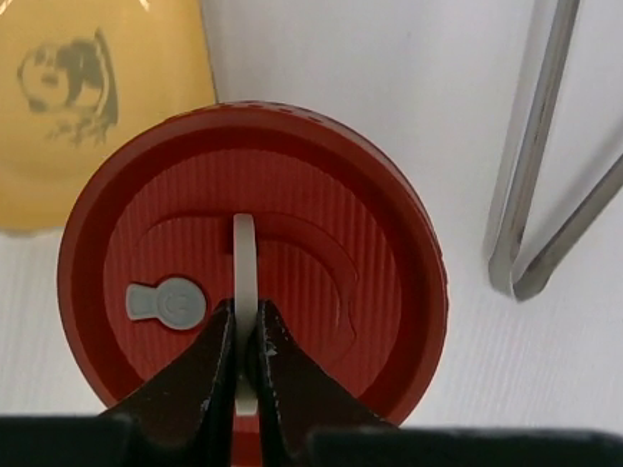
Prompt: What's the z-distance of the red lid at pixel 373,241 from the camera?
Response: approximately 16 cm

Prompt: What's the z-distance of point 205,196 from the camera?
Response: approximately 16 cm

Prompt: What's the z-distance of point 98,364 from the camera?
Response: approximately 16 cm

